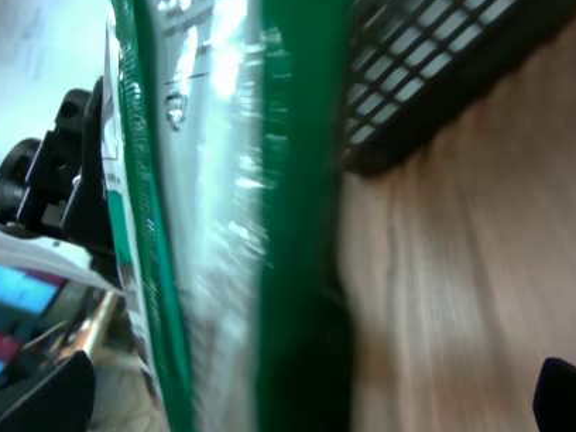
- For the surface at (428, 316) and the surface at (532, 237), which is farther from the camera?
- The surface at (428, 316) sits farther back.
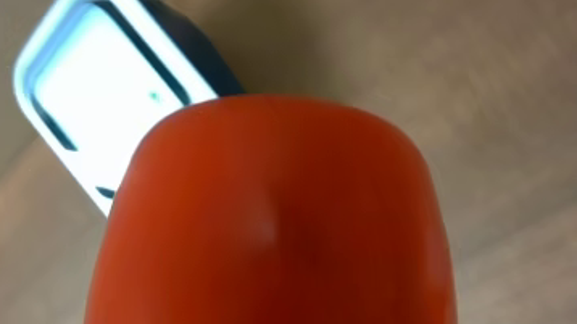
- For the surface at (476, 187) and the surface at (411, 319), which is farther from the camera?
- The surface at (476, 187) sits farther back.
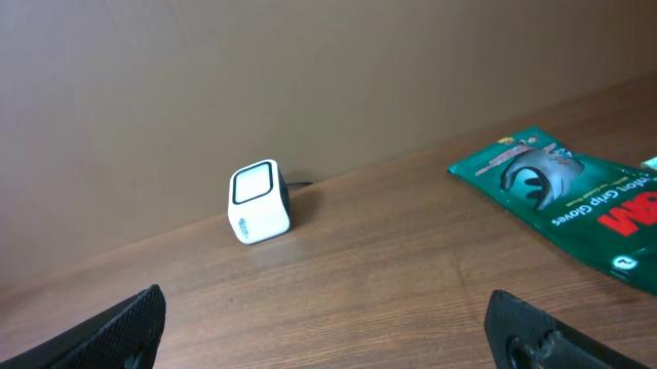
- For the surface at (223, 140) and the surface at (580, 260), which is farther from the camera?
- The surface at (223, 140) sits farther back.
